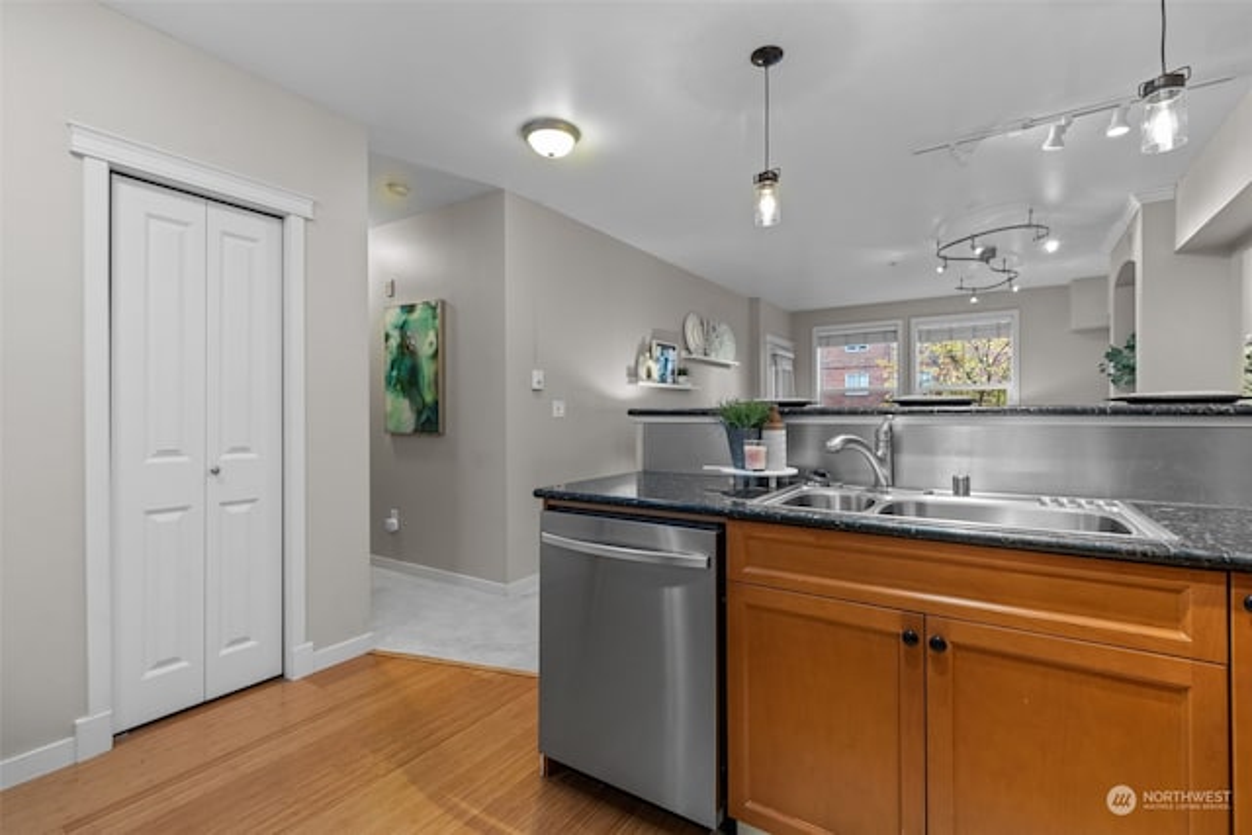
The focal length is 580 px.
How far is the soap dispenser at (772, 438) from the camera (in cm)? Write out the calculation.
Endpoints: (773, 405), (774, 471)
Real size: about 21.7 cm
Apparent size = sqrt((774 - 773)^2 + (471 - 405)^2) = 66 px
Depth = focal length * real size / apparent size = 580 * 21.7 / 66 = 190.7 cm
